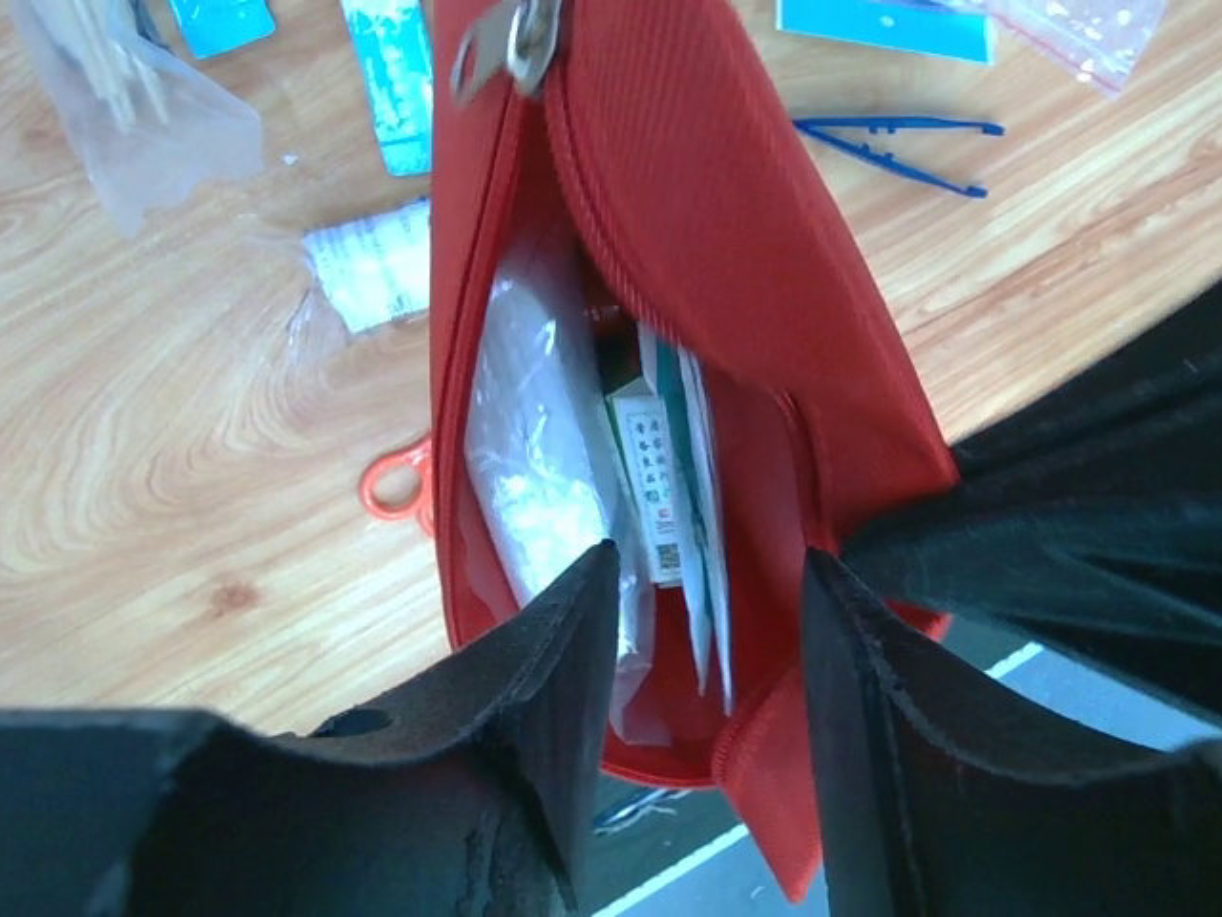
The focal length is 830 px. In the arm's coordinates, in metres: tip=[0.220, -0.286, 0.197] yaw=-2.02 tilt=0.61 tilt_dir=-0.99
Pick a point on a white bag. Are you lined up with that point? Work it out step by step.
White bag: at (531, 430)
Spot straight below the gripper: (689, 537)
Gap right in the picture ≈ -0.027 m
Gap up in the picture ≈ 0.022 m
Picture right, in the arm's axes = (cos(yaw), sin(yaw)) = (cos(-2.02), sin(-2.02)) = (-0.434, -0.901)
Picture up, in the arm's axes = (-sin(yaw), cos(yaw)) = (0.901, -0.434)
Move = gap right · picture right + gap up · picture up = -0.027 · (-0.434, -0.901) + 0.022 · (0.901, -0.434) = (0.032, 0.015) m
Target = tip + move = (0.220, -0.286) + (0.032, 0.015) = (0.252, -0.271) m
Length of the move = √(0.032² + 0.015²) = 0.035 m
Lined up (within 0.02 m)? 0.035 ≥ 0.02, so no
